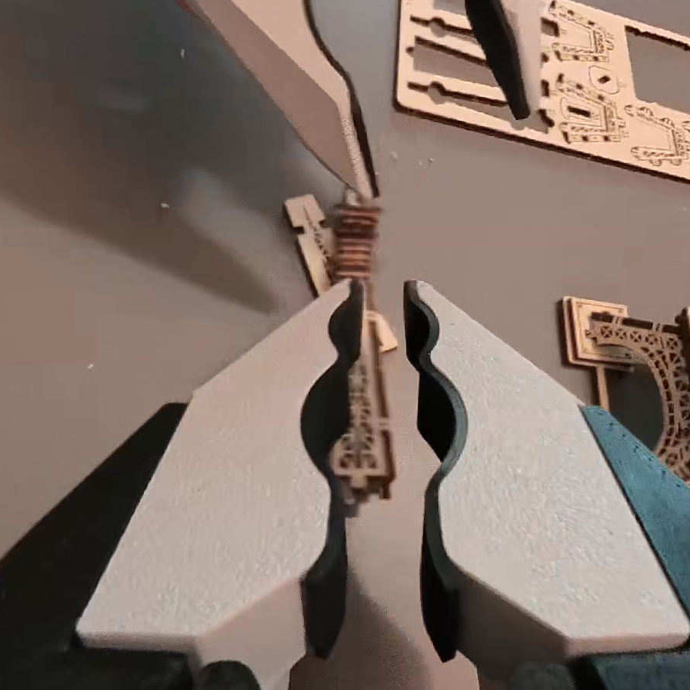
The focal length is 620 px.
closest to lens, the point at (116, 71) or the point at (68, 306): the point at (68, 306)
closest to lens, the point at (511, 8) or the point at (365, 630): the point at (511, 8)
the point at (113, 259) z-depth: 0.185 metres
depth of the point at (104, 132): 0.201 metres
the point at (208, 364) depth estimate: 0.179 metres
